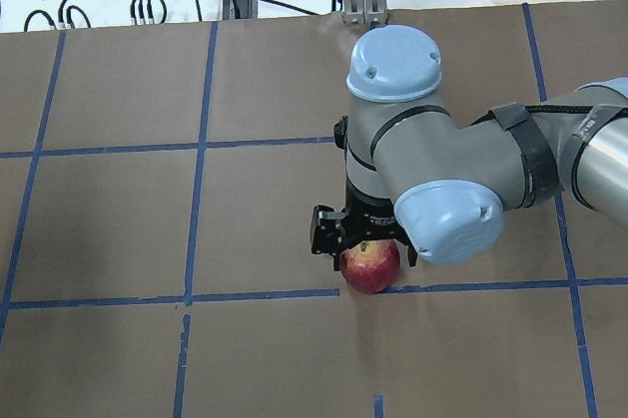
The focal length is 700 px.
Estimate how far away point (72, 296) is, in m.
0.900
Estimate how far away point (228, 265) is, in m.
0.910
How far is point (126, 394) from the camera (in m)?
0.845
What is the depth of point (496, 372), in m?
0.833
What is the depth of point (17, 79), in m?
1.065
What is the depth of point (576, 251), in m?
0.897
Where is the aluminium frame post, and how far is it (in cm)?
(363, 0), 102.8 cm
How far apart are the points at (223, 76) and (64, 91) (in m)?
0.240
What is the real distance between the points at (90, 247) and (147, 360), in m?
0.193
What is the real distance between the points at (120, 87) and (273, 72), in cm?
23.0
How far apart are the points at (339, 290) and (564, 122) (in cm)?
41.3
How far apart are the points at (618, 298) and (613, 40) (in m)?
0.425
